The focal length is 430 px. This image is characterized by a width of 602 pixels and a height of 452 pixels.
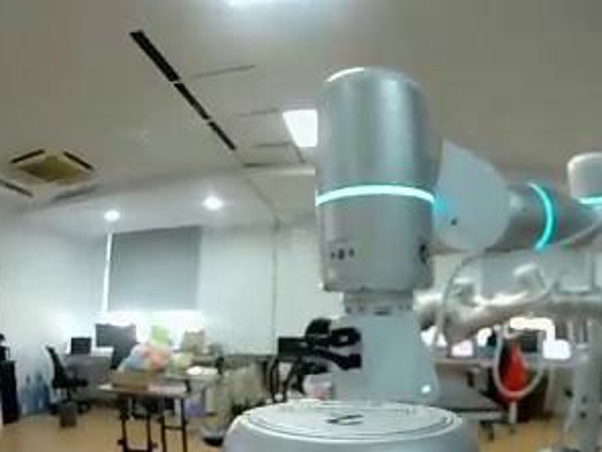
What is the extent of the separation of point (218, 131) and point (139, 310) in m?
2.853

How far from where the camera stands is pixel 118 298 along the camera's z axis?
17.310 ft

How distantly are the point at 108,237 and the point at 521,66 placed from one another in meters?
5.442

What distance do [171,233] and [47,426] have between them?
280.4cm

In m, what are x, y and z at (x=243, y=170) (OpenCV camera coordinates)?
(-0.567, -0.562, 4.201)

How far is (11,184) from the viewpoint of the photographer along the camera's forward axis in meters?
3.968

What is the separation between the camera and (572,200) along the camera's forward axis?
560mm

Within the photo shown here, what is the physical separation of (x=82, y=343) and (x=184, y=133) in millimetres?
3428

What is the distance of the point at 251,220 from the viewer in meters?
5.426

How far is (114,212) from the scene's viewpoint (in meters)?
4.967

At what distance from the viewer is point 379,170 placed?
32.6 cm

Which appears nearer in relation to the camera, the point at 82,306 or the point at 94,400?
the point at 94,400

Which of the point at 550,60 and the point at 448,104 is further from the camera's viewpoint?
the point at 448,104

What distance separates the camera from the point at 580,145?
10.141ft

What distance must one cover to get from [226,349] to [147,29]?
387.7cm

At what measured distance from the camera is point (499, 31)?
2072mm

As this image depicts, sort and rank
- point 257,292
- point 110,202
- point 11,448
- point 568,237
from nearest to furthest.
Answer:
point 568,237 < point 11,448 < point 110,202 < point 257,292

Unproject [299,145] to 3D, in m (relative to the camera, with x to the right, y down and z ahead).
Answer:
(-0.020, -0.713, 3.766)

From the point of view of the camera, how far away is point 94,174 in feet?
13.518

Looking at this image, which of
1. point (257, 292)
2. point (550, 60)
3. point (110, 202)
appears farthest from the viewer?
point (257, 292)

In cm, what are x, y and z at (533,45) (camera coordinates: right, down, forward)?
(126.8, -114.6, 211.3)

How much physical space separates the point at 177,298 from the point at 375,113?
5224 millimetres

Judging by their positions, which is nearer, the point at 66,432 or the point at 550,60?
the point at 550,60
